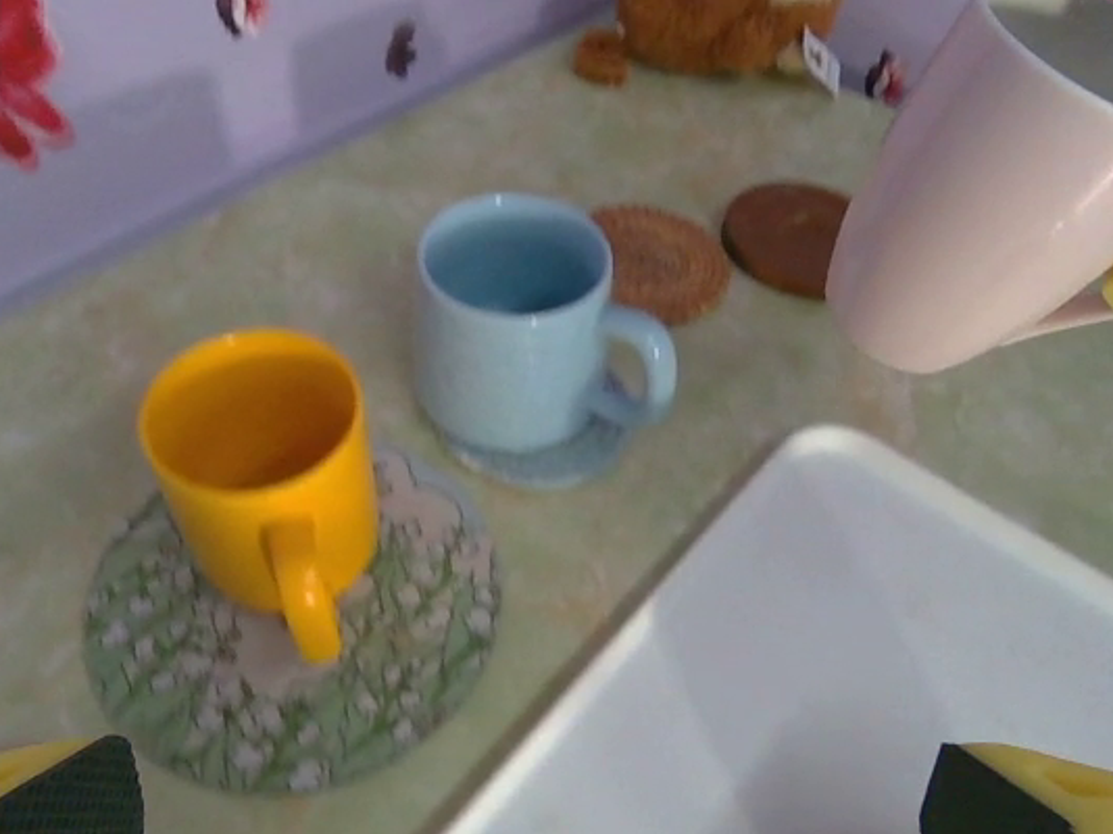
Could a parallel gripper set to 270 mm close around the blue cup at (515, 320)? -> yes
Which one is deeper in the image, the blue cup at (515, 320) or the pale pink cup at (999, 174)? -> the blue cup
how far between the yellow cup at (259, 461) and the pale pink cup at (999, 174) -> 30.2 cm
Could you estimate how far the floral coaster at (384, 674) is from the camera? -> 34.6 cm
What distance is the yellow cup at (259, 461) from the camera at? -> 37.4 cm
